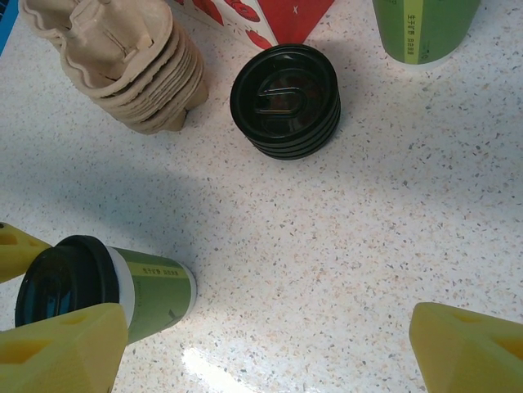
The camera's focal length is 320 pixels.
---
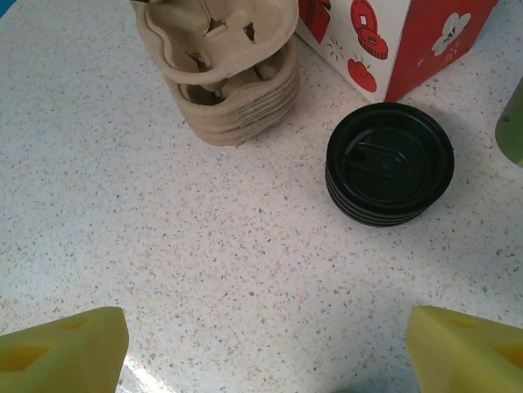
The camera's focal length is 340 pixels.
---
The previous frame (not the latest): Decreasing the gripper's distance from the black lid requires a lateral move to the left.
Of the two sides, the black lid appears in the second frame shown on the right.
